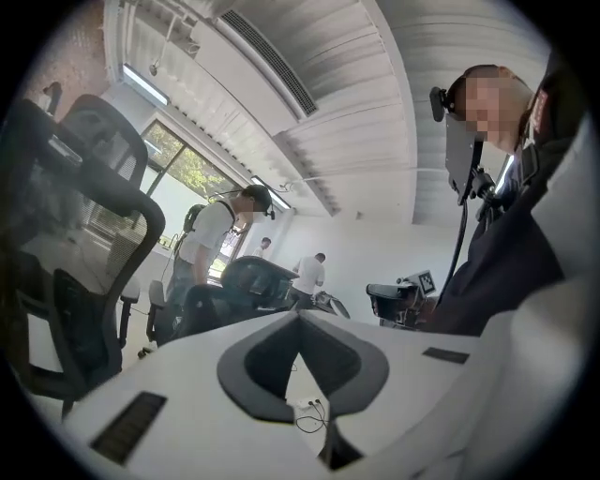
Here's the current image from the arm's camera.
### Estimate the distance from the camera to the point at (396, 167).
2.14 meters

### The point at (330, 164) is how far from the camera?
2.77 meters

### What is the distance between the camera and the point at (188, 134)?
2.62 meters

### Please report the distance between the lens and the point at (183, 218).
3.28 meters

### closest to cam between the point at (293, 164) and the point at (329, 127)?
The point at (329, 127)

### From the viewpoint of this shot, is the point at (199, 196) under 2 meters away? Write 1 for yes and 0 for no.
0

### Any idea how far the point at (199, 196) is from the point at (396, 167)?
4.93 meters

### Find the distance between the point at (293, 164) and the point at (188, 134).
3.02 meters

